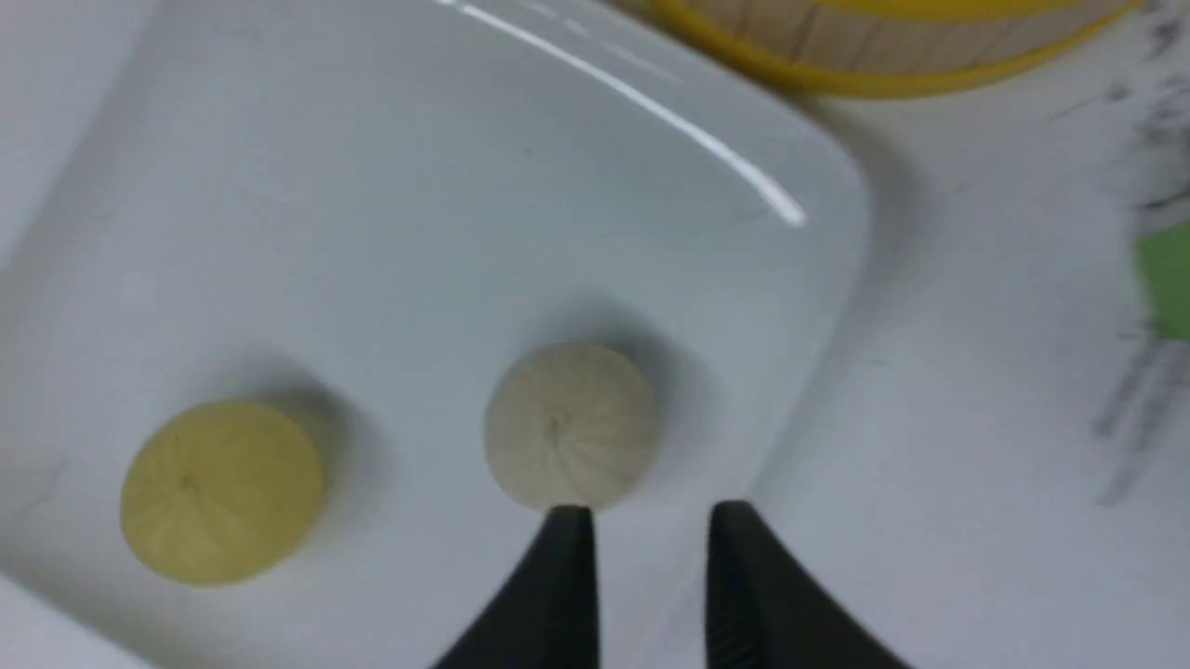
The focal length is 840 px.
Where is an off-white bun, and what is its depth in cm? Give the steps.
Location: (572, 426)
Edges: (485, 426), (658, 426)
Size in the image = 658 - 485 = 173 px
Real size ≈ 5.0 cm
Depth = focal length · real size / size in the image = 840 · 5.0 / 173 = 24.3 cm
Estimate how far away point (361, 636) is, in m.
0.27
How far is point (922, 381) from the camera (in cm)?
26.2
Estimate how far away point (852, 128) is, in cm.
26.9
